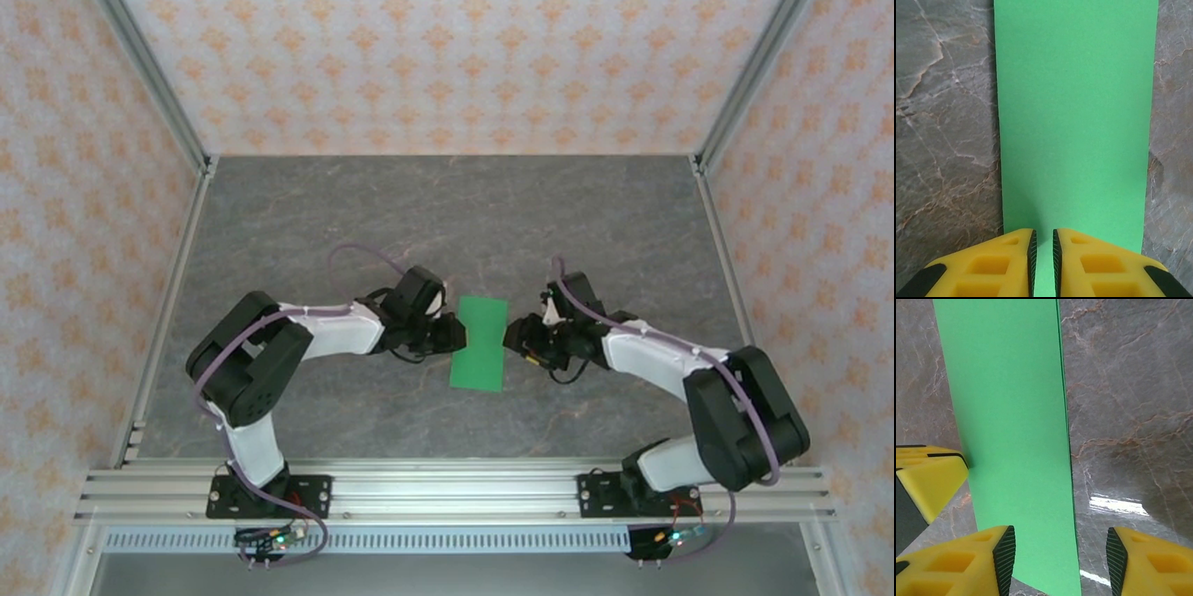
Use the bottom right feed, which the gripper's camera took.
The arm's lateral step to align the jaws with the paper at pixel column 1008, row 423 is 1.2 inches to the left.
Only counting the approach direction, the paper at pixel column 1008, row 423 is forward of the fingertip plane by 2.5 inches.
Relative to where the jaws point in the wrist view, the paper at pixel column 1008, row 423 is 0.9 inches up.
